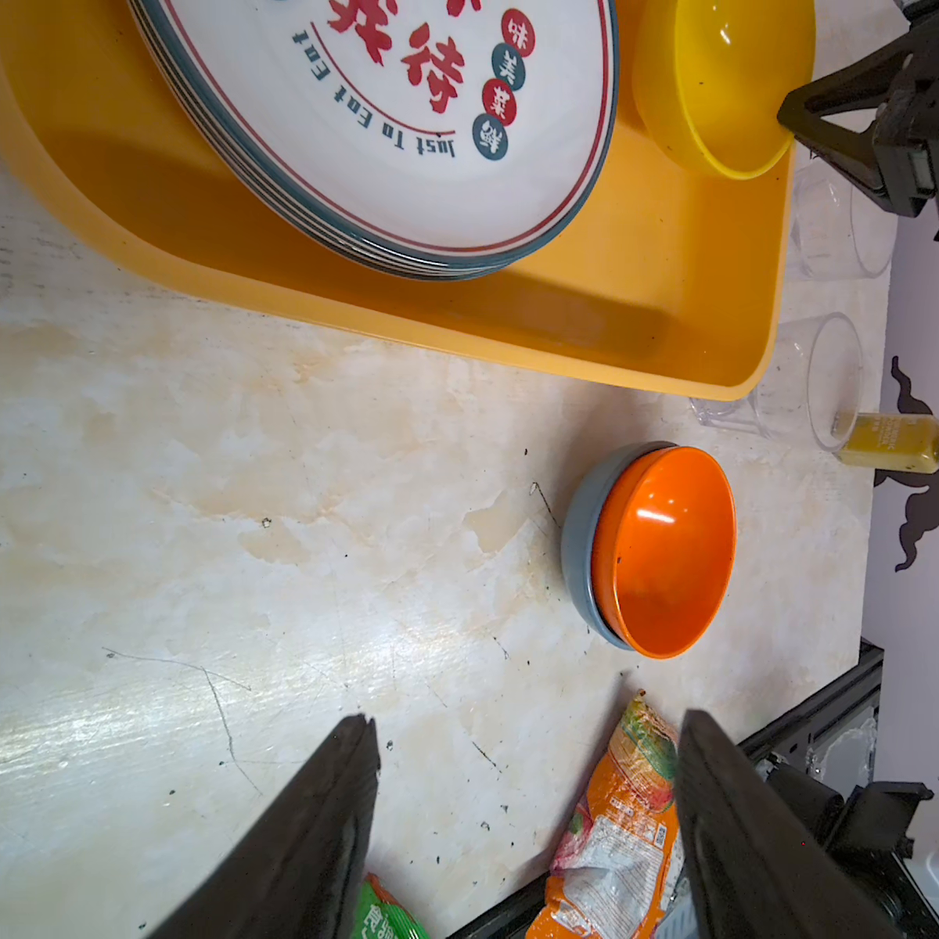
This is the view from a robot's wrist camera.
Query: Which side should I shove the bin at column 615, row 325 from, right or left, so it slides out of the frame across the more distant side edge?
Result: right
Query: Is less or more of the bin at column 615, row 325 found on the photo's left half than on its right half?
Result: less
